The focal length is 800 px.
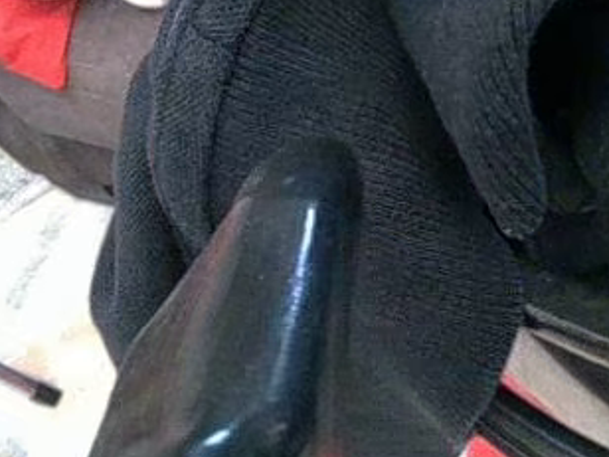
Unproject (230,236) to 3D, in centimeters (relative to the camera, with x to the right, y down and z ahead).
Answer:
(-0.7, 0.1, 7.9)

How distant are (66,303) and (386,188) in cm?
107.6

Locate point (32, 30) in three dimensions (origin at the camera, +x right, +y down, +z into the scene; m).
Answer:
(-0.268, -0.197, 0.801)

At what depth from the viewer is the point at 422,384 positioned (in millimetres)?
143

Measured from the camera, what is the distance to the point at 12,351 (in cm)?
112.1

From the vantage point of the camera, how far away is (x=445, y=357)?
0.138 m

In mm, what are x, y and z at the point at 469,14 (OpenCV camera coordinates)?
(19, -24, 87)

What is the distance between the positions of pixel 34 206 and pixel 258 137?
4.022 feet

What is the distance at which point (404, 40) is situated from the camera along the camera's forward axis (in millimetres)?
100

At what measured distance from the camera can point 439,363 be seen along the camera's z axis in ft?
0.455

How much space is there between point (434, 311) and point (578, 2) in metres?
0.061

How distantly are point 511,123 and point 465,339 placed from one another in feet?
0.176

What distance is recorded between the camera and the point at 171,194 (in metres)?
0.128

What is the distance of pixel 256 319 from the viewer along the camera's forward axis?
0.212 ft

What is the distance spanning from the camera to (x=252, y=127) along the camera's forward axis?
0.117 m

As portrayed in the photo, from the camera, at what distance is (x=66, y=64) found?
2.720ft
